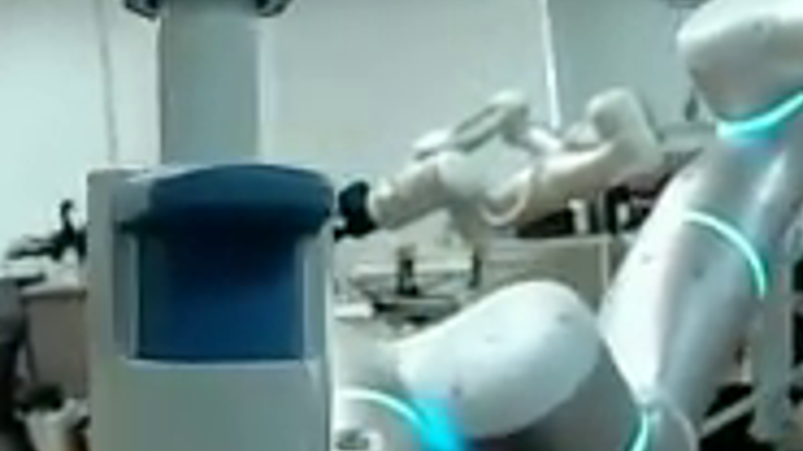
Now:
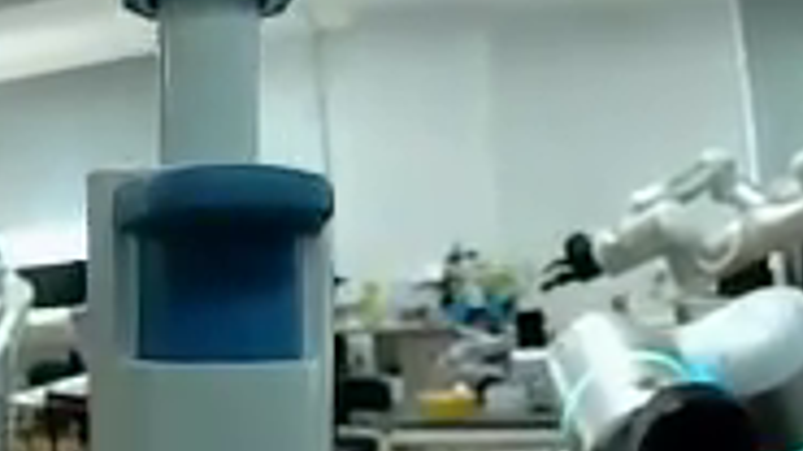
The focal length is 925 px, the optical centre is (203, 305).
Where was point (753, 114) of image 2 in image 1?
[553, 57]
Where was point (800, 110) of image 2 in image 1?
[601, 53]
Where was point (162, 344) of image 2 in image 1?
moved
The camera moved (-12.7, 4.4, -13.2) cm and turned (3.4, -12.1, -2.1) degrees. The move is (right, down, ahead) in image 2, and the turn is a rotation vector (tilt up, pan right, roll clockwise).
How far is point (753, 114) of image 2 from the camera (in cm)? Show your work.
Same point in image 1: (553, 57)
Lens distortion: too large to triangulate
Depth ≈ 457.6 cm
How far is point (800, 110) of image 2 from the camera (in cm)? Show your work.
Same point in image 1: (601, 53)
Lens distortion: too large to triangulate
Depth ≈ 444.9 cm
